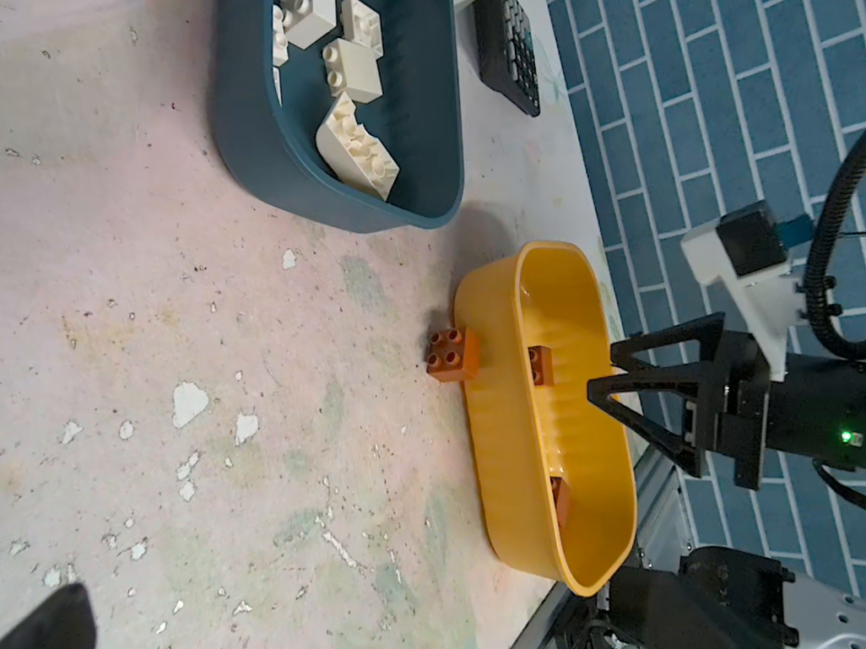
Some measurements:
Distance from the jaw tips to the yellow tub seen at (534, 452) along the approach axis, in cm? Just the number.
24.2

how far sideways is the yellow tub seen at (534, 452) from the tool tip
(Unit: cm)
right by 11.8

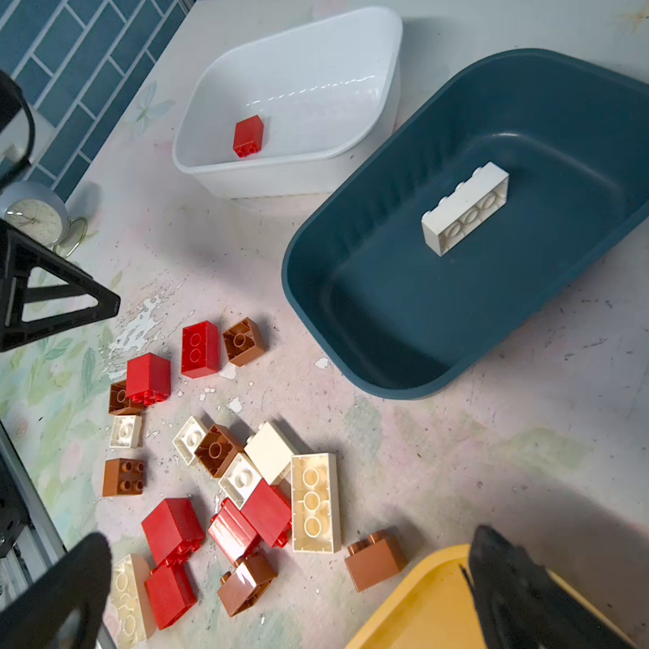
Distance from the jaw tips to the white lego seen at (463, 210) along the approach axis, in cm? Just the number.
22.5

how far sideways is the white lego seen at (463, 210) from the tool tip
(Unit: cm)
right by 14.1

